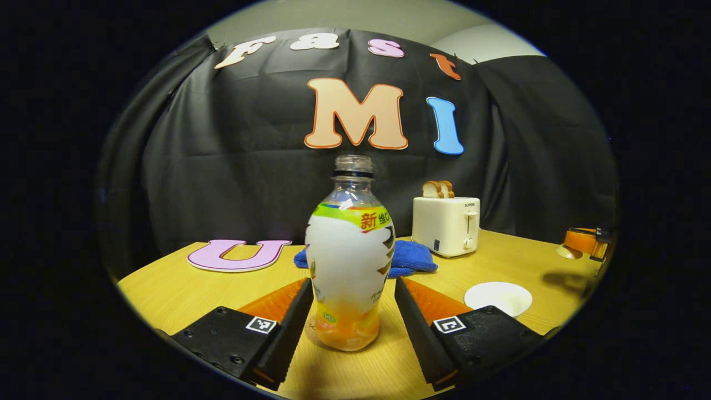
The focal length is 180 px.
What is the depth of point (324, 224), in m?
0.11
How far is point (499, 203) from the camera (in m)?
0.73
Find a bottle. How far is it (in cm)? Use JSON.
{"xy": [349, 229], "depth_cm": 10.4}
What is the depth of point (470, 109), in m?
0.68
